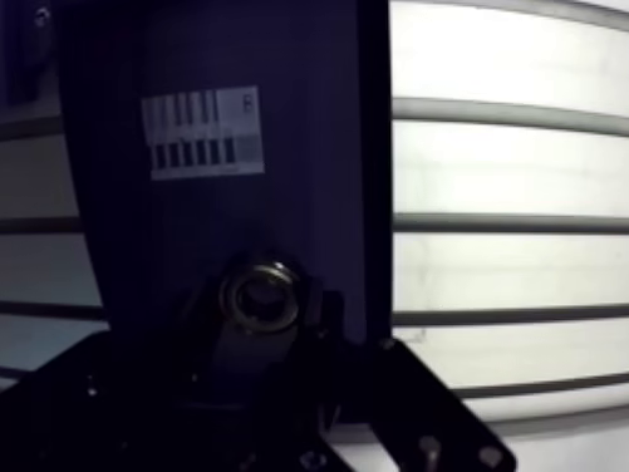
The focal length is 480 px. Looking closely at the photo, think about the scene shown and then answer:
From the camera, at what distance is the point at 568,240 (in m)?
0.21

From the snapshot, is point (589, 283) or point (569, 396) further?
point (569, 396)

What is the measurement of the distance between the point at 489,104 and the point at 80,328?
9.25 inches

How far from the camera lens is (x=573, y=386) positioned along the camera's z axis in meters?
0.24

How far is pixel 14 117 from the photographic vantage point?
0.650ft

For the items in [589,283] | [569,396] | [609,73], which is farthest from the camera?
[569,396]

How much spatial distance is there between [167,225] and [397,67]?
0.12 m

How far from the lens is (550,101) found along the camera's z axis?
0.18 meters

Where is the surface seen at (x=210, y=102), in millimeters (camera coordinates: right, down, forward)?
(-42, -54, 186)

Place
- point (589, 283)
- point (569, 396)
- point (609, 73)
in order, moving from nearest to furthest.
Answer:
point (609, 73) < point (589, 283) < point (569, 396)

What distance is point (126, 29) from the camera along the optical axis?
0.574ft

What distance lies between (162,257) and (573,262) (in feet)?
0.65

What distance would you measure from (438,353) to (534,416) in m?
0.09

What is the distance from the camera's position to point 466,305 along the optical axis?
0.22 m

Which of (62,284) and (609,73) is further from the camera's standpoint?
(62,284)

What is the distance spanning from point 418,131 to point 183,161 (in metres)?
0.10

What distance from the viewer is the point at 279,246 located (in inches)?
8.20

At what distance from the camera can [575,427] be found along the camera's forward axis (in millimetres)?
247

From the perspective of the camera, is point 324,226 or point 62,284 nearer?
point 324,226

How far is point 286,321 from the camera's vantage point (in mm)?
177

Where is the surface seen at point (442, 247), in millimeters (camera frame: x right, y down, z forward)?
(58, 5, 214)

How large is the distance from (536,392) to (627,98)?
16.9 centimetres

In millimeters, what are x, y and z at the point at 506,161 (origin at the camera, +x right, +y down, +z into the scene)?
(83, -33, 197)
